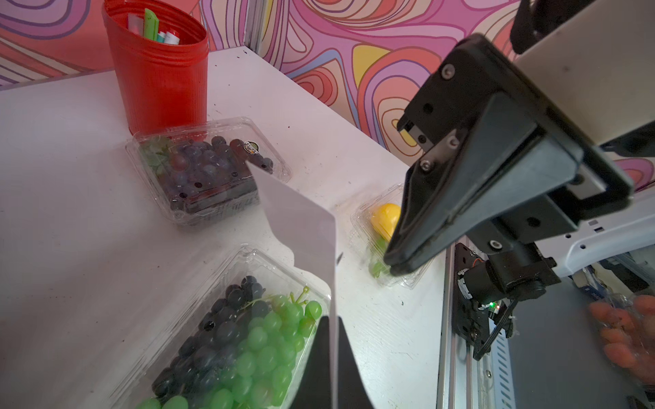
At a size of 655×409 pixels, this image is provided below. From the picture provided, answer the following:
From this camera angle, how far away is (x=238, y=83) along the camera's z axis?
538 millimetres

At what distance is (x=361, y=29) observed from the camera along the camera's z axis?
569mm

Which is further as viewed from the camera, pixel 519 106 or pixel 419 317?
pixel 419 317

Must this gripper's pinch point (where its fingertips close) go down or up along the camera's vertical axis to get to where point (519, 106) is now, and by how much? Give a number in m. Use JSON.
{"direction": "up", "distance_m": 0.088}

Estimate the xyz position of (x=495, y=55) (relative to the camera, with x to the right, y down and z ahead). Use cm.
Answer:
(7.7, -6.3, 10.6)

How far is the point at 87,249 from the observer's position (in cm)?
24.8

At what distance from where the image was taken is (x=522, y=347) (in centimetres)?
41.9

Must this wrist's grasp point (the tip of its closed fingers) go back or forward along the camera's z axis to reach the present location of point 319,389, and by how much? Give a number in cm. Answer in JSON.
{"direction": "back", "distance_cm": 3.4}

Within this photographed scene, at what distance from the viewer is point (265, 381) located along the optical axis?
201mm

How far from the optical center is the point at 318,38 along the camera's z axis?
625mm

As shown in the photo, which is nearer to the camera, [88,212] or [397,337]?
[88,212]

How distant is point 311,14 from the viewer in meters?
0.600

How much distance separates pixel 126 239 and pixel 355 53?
60.9cm

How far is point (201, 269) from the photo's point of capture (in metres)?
0.281

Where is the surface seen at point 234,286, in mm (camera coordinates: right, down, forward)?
(-111, 95, 268)

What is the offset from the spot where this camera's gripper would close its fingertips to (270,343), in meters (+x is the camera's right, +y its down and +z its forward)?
(-0.055, 0.076, 0.121)

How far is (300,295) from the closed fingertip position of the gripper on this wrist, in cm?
17.2

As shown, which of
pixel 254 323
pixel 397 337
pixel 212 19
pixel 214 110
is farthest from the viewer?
pixel 212 19

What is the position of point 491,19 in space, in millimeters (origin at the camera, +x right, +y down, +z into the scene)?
(330, -345, 465)

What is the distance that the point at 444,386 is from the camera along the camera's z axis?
319 mm

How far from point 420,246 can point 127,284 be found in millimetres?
301

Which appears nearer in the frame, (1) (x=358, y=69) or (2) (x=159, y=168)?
(2) (x=159, y=168)

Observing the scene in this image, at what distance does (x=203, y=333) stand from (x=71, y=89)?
41.7 centimetres

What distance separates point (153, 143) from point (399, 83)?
21.75 inches

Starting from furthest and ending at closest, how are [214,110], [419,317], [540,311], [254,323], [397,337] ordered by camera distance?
1. [540,311]
2. [214,110]
3. [419,317]
4. [397,337]
5. [254,323]

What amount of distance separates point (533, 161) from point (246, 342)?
24.4 cm

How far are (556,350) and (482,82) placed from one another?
0.601 meters
